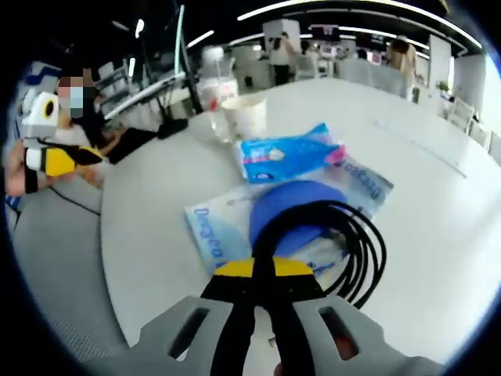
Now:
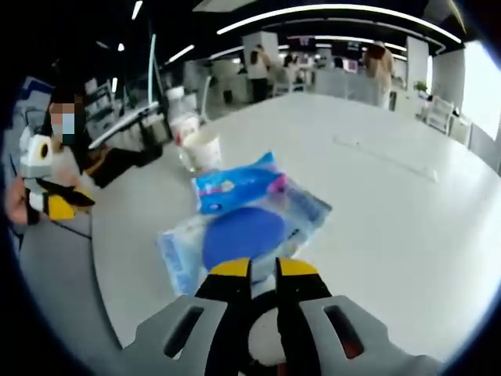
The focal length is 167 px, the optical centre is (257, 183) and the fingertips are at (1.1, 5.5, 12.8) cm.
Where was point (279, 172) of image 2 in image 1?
[336, 144]
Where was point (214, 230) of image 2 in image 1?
[263, 204]
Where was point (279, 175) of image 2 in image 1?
[336, 147]
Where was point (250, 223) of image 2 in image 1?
[308, 198]
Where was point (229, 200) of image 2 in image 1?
[280, 170]
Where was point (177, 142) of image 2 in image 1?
[211, 109]
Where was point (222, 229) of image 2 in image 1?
[273, 202]
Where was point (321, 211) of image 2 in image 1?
[382, 188]
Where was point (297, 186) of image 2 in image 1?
[355, 161]
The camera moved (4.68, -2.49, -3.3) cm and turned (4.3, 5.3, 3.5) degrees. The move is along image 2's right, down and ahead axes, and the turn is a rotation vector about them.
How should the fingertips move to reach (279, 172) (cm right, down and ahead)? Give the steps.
In image 1: (336, 144)
Lens distortion: too large to triangulate
Depth ≈ 24.0 cm
Right of the camera ≈ 3.3 cm
Down from the camera ≈ -1.7 cm
Offset = (right, down, depth) - fingertips = (3.3, -1.7, 24.0) - (1.1, 5.5, 12.8) = (2.2, -7.2, 11.2) cm
Between the fingers? no
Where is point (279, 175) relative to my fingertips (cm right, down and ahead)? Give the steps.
In image 1: (336, 147)
Lens distortion: too large to triangulate
Depth ≈ 23.5 cm
Right of the camera ≈ 3.1 cm
Down from the camera ≈ -1.3 cm
Offset = (right, down, depth) - fingertips = (3.1, -1.3, 23.5) - (1.1, 5.5, 12.8) = (2.0, -6.8, 10.7) cm
Between the fingers? no
